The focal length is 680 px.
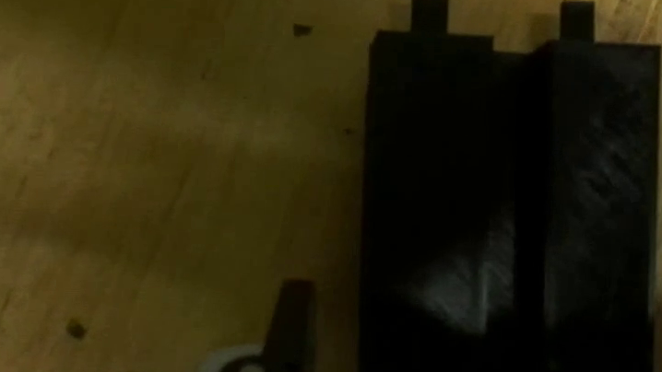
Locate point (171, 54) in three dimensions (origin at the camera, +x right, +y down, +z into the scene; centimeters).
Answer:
(-3.9, -3.3, 17.2)

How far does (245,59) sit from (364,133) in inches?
1.38

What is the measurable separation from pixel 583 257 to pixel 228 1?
0.351ft

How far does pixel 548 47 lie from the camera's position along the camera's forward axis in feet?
0.517

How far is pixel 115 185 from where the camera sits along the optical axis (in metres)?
0.171

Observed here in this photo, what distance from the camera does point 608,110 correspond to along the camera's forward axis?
15.6 centimetres

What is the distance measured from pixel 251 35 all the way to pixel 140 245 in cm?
5.9

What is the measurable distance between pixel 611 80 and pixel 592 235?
0.037 meters

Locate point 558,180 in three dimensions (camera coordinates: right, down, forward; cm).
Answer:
(5.3, -0.1, 15.5)

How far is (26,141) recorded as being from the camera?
17.0cm

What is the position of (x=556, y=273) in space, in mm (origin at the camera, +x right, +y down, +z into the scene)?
(53, 20, 154)

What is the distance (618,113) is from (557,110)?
15 millimetres

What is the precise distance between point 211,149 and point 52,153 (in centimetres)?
3.8

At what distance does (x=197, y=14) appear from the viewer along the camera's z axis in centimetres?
17.3

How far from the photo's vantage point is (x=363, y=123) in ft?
0.567

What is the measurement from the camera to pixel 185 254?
6.72 inches

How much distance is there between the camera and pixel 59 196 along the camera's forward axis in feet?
0.558

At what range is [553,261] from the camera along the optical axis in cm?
15.5
